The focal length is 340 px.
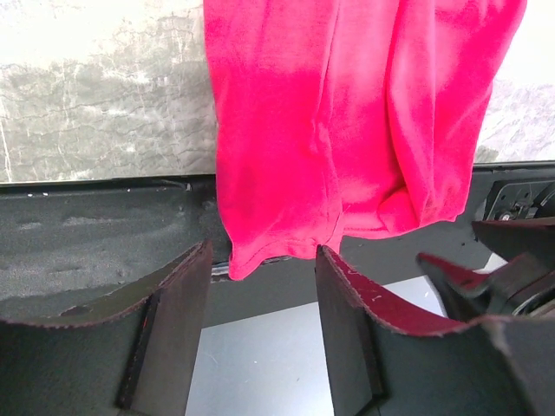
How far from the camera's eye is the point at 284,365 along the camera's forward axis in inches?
12.85

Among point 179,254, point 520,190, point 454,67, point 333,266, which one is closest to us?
point 333,266

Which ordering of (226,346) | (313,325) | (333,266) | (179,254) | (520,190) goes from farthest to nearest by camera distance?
(520,190) > (313,325) > (226,346) > (179,254) > (333,266)

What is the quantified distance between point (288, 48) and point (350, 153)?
0.285 feet

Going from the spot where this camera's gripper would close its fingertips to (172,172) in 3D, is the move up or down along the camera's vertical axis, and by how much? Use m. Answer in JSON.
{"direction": "up", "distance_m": 0.040}

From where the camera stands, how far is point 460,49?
0.239 meters

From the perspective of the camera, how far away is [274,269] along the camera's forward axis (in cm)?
26.3

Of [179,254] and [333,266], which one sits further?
[179,254]

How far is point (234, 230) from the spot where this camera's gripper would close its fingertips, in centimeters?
6.4

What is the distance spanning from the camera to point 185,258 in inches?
4.73

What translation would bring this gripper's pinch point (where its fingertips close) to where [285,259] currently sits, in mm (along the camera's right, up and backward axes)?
(13, -20, -112)

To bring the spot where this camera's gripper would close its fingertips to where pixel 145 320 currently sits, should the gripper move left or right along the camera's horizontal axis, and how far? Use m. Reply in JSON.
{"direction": "left", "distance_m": 0.024}

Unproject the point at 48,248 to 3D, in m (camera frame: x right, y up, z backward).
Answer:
(-0.127, -0.021, -0.188)

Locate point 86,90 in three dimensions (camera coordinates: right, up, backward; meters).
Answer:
(-0.093, 0.058, -0.164)

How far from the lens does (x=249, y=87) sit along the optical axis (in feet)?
0.612

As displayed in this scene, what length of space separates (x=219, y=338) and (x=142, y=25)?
22.3cm

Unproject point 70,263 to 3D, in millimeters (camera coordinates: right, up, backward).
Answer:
(-120, -31, -196)

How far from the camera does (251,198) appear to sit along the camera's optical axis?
21.1 cm

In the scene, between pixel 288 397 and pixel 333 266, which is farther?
pixel 288 397

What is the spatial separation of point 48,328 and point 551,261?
0.245 meters

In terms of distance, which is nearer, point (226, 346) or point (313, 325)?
point (226, 346)

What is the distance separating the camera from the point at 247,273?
234mm

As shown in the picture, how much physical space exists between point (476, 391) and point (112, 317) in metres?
0.064

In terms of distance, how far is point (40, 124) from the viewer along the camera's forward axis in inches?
6.40

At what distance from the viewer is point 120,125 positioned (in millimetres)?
177

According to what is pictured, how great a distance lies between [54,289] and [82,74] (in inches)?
4.87

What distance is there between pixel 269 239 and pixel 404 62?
0.147 m
